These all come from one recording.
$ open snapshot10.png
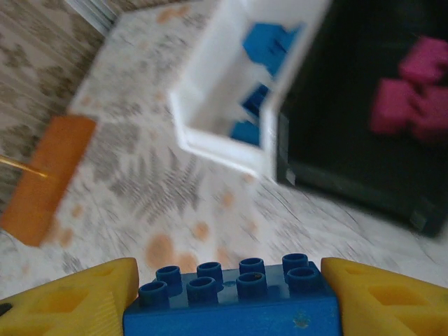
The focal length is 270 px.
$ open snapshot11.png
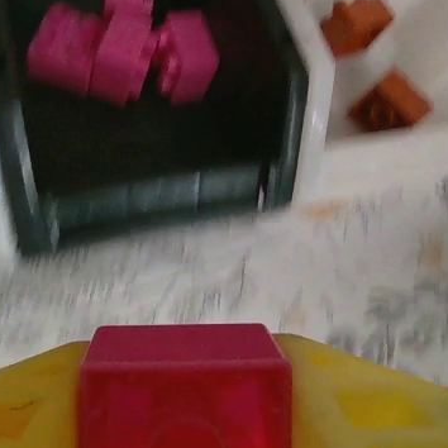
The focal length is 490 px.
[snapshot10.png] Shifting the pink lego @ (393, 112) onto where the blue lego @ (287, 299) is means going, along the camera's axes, 110 mm left, 78 mm down and 131 mm back.
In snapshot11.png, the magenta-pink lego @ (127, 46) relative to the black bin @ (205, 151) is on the left.
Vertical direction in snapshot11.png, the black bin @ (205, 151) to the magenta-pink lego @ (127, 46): up.
